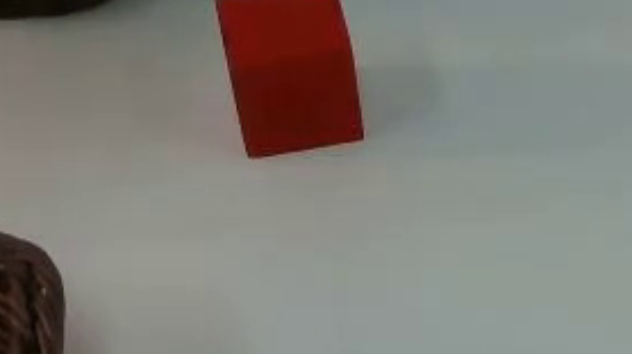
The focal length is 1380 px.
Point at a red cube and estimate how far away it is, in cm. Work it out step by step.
Location: (289, 69)
Endpoints: (229, 77), (353, 56)
Size in pixels = √((353 - 229)² + (77 - 56)²) = 126 px
Real size ≈ 4.8 cm
Distance = focal length × real size / size in pixels = 1380 × 4.8 / 126 = 52.6 cm
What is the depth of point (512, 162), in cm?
56.0
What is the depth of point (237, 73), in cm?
53.2
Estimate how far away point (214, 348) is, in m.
0.50
